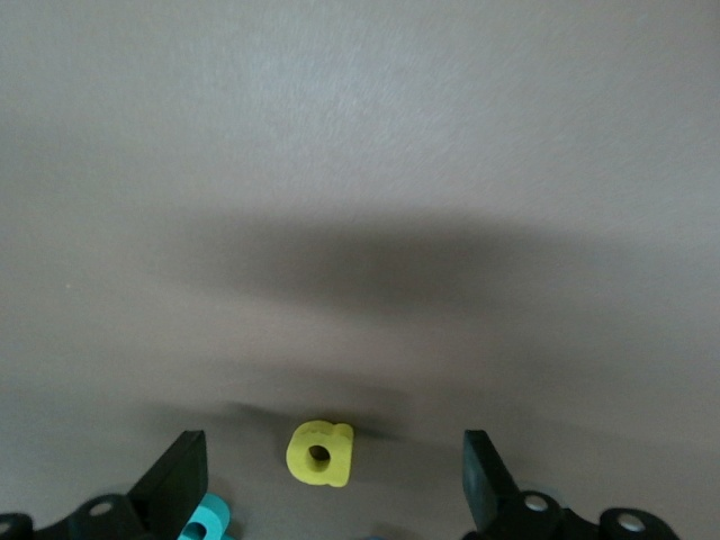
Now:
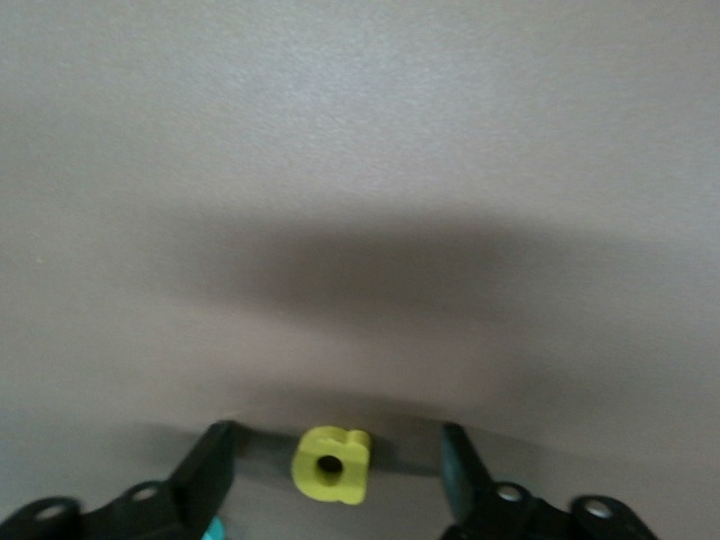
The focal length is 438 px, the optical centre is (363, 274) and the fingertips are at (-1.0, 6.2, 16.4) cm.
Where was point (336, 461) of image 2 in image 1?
[324, 451]
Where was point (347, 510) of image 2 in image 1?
[335, 492]
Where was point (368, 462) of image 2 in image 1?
[354, 449]
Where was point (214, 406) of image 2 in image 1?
[215, 387]
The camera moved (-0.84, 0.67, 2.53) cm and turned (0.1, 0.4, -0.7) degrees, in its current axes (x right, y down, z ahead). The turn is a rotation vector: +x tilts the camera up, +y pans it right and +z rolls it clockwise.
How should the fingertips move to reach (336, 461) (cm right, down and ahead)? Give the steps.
Match in image 1: (324, 451)
Lens distortion: small
Corrected for the turn = (324, 451) rotated by (-0.1, -0.4, 0.7) degrees = (319, 451)
Disparity in x = 319 - 336 = -17 px
Pixels from centre = 319 - 363 = -44 px
Depth = (focal length * move right - pixels from centre * move ahead) / disparity = (438 * (-0.84) - (-44) * 2.53) / (-17) = (-367.92 - (-111.32)) / (-17) = -256.6 / (-17) = 15.1 cm
Right of the camera = (x - centre x) * depth / focal length = (336 - 363) * 15.1 / 438 = -0.9 cm
Down from the camera = (y - centre y) * depth / focal length = (461 - 274) * 15.1 / 438 = 6.4 cm
Offset = (right, down, depth) - fingertips = (-0.9, 6.4, 15.1) - (-1.0, 6.2, 16.4) = (0.1, 0.2, -1.3) cm
Between the fingers? yes
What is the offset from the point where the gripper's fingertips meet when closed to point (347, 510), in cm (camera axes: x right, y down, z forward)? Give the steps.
Match in image 1: (335, 492)
Lens distortion: small
Corrected for the turn = (335, 492) rotated by (-0.1, -0.4, 0.7) degrees = (329, 493)
Disparity in x = 329 - 347 = -18 px
Pixels from centre = 329 - 363 = -34 px
Depth = (focal length * move right - pixels from centre * move ahead) / disparity = (438 * (-0.84) - (-34) * 2.53) / (-18) = (-367.92 - (-86.02)) / (-18) = -281.9 / (-18) = 15.7 cm
Right of the camera = (x - centre x) * depth / focal length = (347 - 363) * 15.7 / 438 = -0.6 cm
Down from the camera = (y - centre y) * depth / focal length = (510 - 274) * 15.7 / 438 = 8.5 cm
Offset = (right, down, depth) - fingertips = (-0.6, 8.5, 15.7) - (-1.0, 6.2, 16.4) = (0.4, 2.3, -0.7) cm
Between the fingers? no
